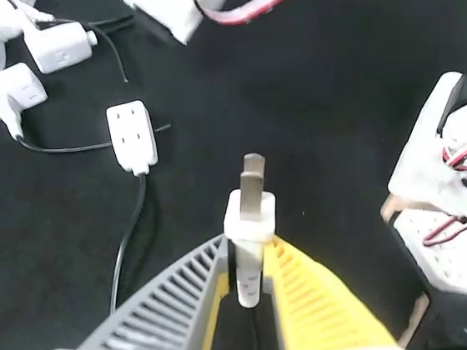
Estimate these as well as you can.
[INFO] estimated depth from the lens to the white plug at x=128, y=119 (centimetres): 30.2
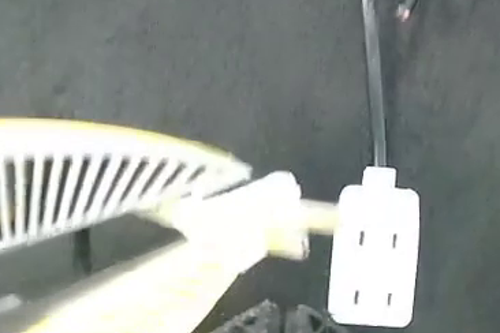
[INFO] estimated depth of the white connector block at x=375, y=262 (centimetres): 22.3
